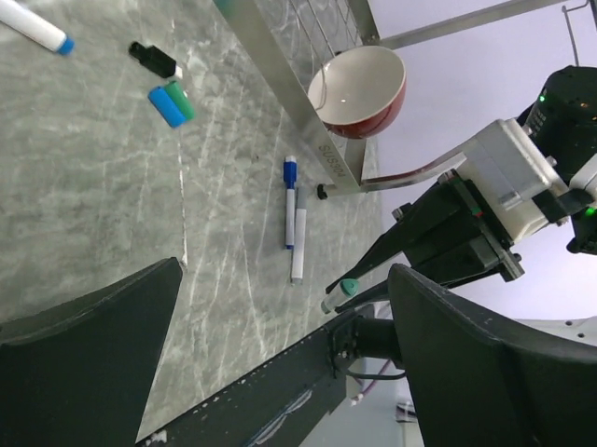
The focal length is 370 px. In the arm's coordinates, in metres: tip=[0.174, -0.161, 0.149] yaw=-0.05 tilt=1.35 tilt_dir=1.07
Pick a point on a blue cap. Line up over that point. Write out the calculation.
Blue cap: pixel (166, 104)
Where the gripper would land: (74, 274)
Gap right in the image: about 0.046 m
Gap up in the image: about 0.128 m
Image right, in the arm's axes = (cos(yaw), sin(yaw)) = (cos(-0.05), sin(-0.05)) = (0.999, -0.050)
Image up, in the arm's axes = (-sin(yaw), cos(yaw)) = (0.050, 0.999)
Move = gap right * image right + gap up * image up = 0.046 * (0.999, -0.050) + 0.128 * (0.050, 0.999) = (0.052, 0.126) m
New position = tip + move = (0.174, -0.161) + (0.052, 0.126) = (0.226, -0.035) m
Length of the move = sqrt(0.052^2 + 0.126^2) = 0.136 m
Lined up already (within 0.02 m)? 0.136 >= 0.02, so no
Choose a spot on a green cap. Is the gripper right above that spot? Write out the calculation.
Green cap: pixel (184, 98)
Where the gripper would land: (74, 274)
Gap right in the image: about 0.059 m
Gap up in the image: about 0.140 m
Image right, in the arm's axes = (cos(yaw), sin(yaw)) = (cos(-0.05), sin(-0.05)) = (0.999, -0.050)
Image up, in the arm's axes = (-sin(yaw), cos(yaw)) = (0.050, 0.999)
Move = gap right * image right + gap up * image up = 0.059 * (0.999, -0.050) + 0.140 * (0.050, 0.999) = (0.066, 0.137) m
New position = tip + move = (0.174, -0.161) + (0.066, 0.137) = (0.240, -0.024) m
Length of the move = sqrt(0.066^2 + 0.137^2) = 0.152 m
Lined up (within 0.02 m)? 0.152 >= 0.02, so no
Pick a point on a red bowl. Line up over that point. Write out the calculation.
Red bowl: pixel (359, 91)
Where the gripper would land: (74, 274)
Gap right in the image: about 0.270 m
Gap up in the image: about 0.241 m
Image right, in the arm's axes = (cos(yaw), sin(yaw)) = (cos(-0.05), sin(-0.05)) = (0.999, -0.050)
Image up, in the arm's axes = (-sin(yaw), cos(yaw)) = (0.050, 0.999)
Move = gap right * image right + gap up * image up = 0.270 * (0.999, -0.050) + 0.241 * (0.050, 0.999) = (0.282, 0.227) m
New position = tip + move = (0.174, -0.161) + (0.282, 0.227) = (0.456, 0.066) m
Length of the move = sqrt(0.282^2 + 0.227^2) = 0.362 m
Lined up already (within 0.02 m)? 0.362 >= 0.02, so no
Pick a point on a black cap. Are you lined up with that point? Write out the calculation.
Black cap: pixel (151, 60)
Where the gripper would land: (74, 274)
Gap right in the image: about 0.027 m
Gap up in the image: about 0.155 m
Image right, in the arm's axes = (cos(yaw), sin(yaw)) = (cos(-0.05), sin(-0.05)) = (0.999, -0.050)
Image up, in the arm's axes = (-sin(yaw), cos(yaw)) = (0.050, 0.999)
Move = gap right * image right + gap up * image up = 0.027 * (0.999, -0.050) + 0.155 * (0.050, 0.999) = (0.035, 0.153) m
New position = tip + move = (0.174, -0.161) + (0.035, 0.153) = (0.209, -0.008) m
Length of the move = sqrt(0.035^2 + 0.153^2) = 0.157 m
Lined up (within 0.02 m)? 0.157 >= 0.02, so no
